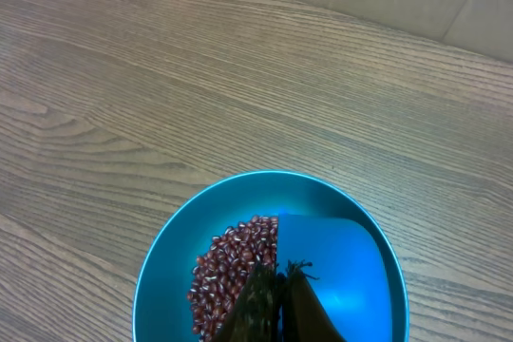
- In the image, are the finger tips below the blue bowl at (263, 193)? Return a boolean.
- True.
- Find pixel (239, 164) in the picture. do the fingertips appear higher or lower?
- In the picture, the fingertips appear lower than pixel (239, 164).
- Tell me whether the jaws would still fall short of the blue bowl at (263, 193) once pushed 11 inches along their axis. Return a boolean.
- false
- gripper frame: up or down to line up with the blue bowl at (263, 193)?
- You'd move down.
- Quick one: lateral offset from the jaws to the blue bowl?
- Approximately 0.7 inches left.
